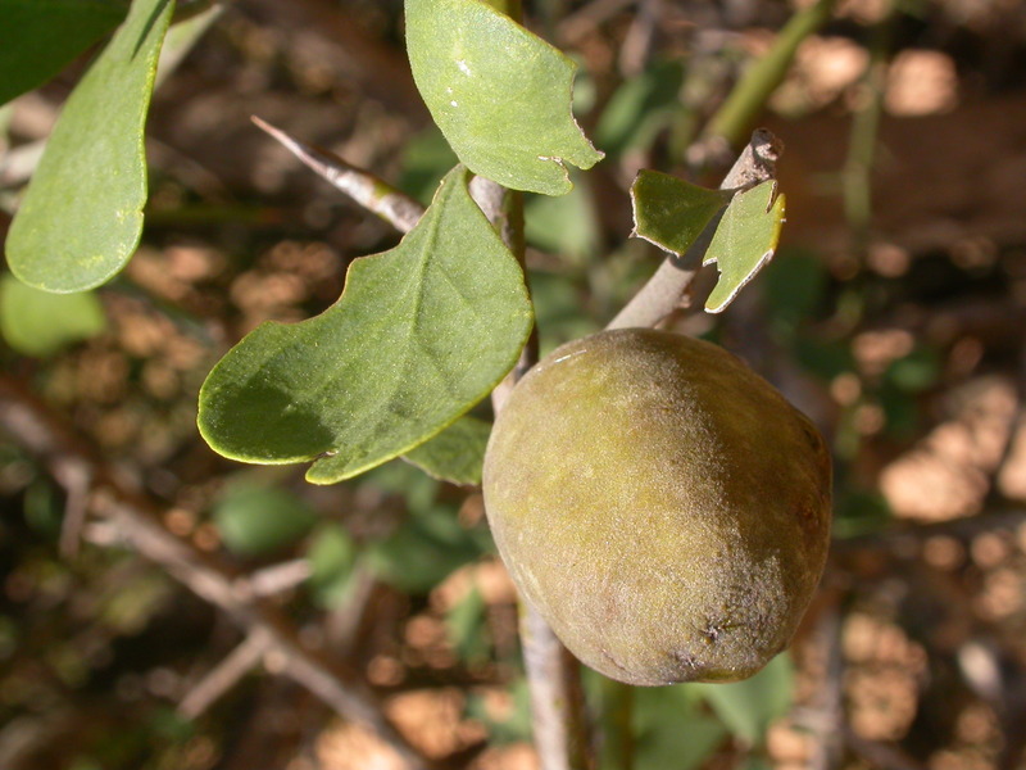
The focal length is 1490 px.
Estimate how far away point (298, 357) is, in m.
0.099
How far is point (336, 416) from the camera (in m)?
0.095
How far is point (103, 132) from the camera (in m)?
0.106
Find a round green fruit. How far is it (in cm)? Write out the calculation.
Position in the image: (658, 506)
Edge pixels: (548, 357), (771, 657)
Apparent size = √((771 - 548)² + (657 - 357)²) = 374 px
True size ≈ 2.4 cm
Distance = focal length × true size / apparent size = 1490 × 2.4 / 374 = 9.6 cm
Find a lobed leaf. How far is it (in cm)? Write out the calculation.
Position in the image: (378, 352)
Edge pixels: (225, 454), (514, 259)
Apparent size = √((514 - 225)² + (454 - 259)²) = 349 px
True size ≈ 2.3 cm
Distance = focal length × true size / apparent size = 1490 × 2.3 / 349 = 9.8 cm
